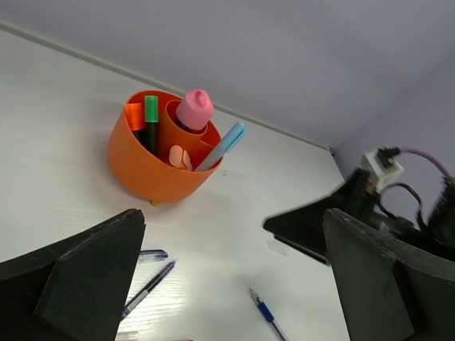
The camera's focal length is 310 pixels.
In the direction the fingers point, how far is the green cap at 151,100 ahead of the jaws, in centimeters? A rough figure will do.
Still 24 cm.

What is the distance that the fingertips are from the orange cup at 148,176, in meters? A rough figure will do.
Estimated at 0.27 m.

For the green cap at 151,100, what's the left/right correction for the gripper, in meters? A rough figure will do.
Maybe 0.11 m left.

